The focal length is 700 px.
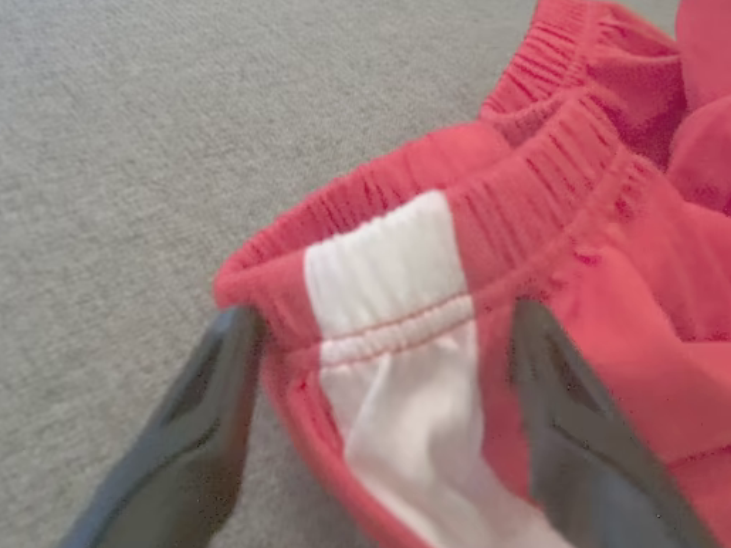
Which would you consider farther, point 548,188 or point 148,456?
point 548,188

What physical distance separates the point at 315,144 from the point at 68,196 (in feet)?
0.20

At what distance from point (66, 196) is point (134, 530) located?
0.09 meters

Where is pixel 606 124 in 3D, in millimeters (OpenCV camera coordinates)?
(48, -30, 136)

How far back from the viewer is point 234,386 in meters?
0.09

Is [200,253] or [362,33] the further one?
[362,33]

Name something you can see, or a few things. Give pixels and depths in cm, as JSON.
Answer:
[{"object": "waistband", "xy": [562, 156], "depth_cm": 12.4}]

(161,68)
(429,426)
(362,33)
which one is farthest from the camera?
(362,33)

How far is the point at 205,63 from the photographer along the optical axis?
19.2 cm

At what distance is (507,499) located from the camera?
0.346 ft

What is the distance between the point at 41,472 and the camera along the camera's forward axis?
4.12 inches

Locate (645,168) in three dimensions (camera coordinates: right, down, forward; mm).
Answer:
(56, -21, 138)

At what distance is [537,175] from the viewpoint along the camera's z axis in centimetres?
11.9

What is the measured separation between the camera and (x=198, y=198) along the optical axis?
15.3cm

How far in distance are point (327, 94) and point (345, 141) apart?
0.02m

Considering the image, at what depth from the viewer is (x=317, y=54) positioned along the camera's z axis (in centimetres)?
21.3

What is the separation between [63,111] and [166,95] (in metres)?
0.03

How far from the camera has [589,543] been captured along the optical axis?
75 mm
